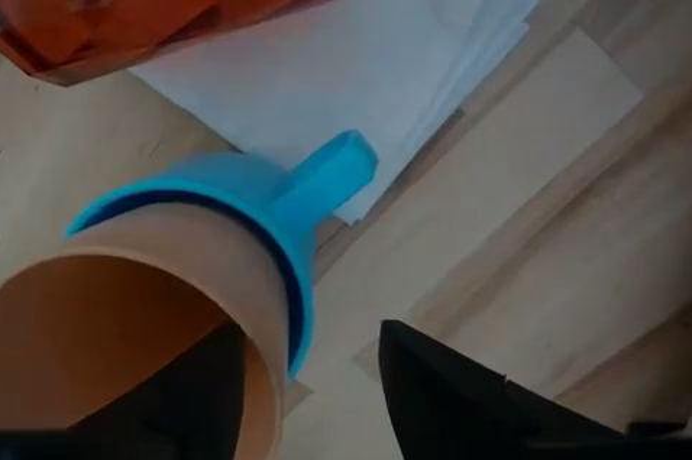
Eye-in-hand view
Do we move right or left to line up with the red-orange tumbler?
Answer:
left
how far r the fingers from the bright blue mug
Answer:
about 5.6 cm
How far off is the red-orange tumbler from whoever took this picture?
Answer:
about 15.5 cm
